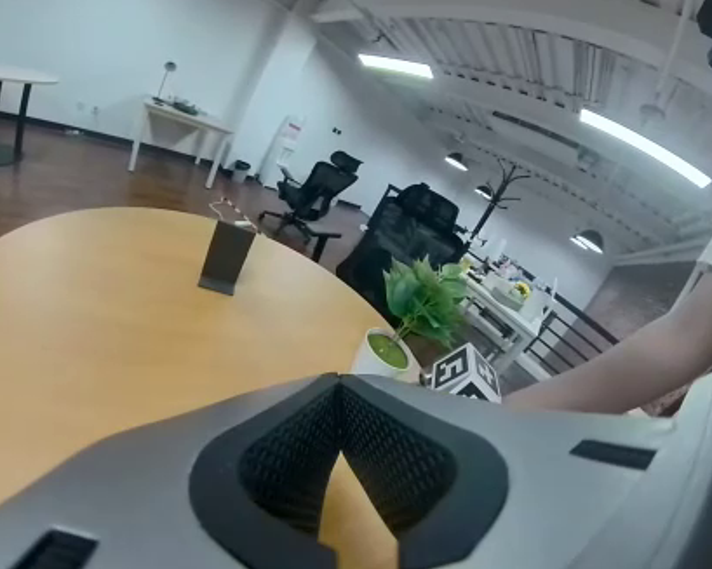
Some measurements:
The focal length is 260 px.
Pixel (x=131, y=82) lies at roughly 1.91 meters from the camera.
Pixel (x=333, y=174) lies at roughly 2.35 meters from the camera.
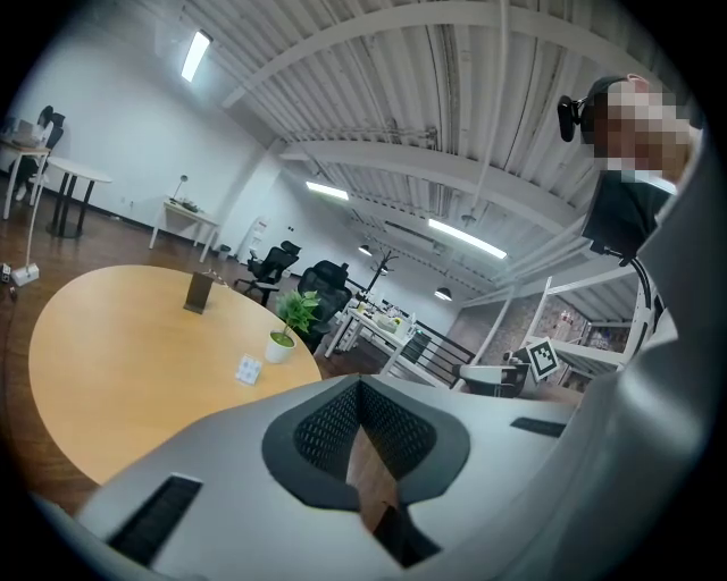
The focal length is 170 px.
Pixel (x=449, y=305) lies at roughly 5.04 meters from the camera.
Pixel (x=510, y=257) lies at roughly 2.79 meters from the camera.
